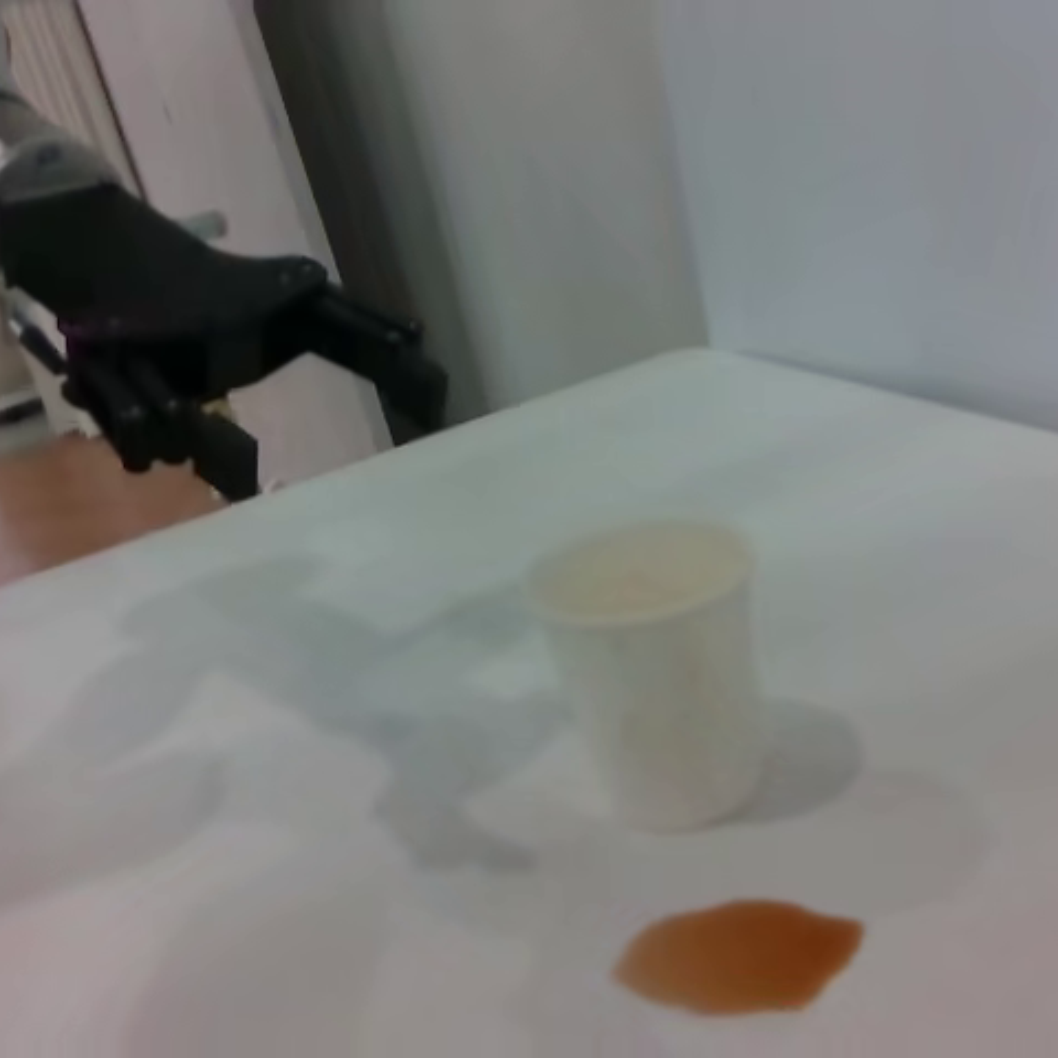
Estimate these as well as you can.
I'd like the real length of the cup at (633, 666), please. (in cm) 9.5 cm.
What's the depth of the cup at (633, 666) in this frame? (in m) 0.384 m.
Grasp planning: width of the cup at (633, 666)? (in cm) 5.6 cm.
